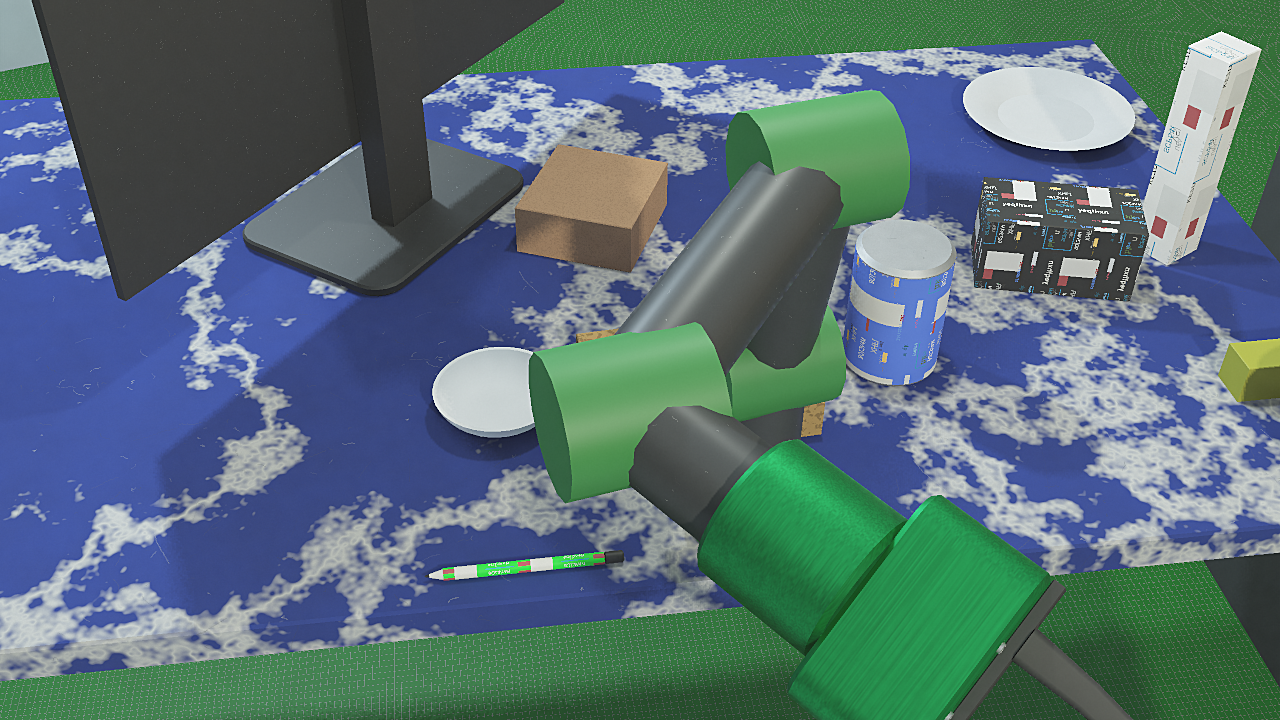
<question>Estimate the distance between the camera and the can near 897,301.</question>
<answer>101.0 centimeters</answer>
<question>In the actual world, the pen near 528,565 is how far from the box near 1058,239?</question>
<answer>52.1 centimeters</answer>
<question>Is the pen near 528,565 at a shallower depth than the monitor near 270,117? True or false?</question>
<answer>True</answer>
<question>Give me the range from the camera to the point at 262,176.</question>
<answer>107.8 centimeters</answer>
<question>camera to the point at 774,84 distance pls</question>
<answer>143.5 centimeters</answer>
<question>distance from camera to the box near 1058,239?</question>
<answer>112.3 centimeters</answer>
